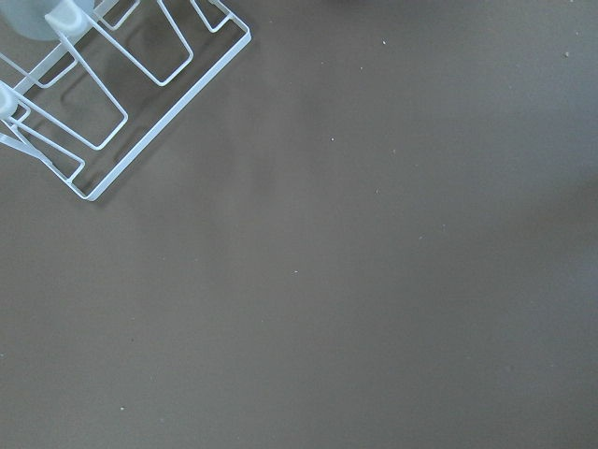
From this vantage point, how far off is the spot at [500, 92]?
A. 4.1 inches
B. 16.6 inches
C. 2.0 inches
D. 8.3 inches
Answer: B
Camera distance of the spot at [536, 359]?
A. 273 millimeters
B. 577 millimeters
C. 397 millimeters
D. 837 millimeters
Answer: C
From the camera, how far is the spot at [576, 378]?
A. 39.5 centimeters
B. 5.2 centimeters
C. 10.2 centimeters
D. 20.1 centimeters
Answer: A
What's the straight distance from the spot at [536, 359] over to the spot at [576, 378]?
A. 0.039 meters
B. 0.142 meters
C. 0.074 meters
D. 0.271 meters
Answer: A
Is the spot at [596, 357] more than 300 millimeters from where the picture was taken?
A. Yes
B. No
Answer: A
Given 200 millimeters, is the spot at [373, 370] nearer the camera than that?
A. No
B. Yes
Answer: A
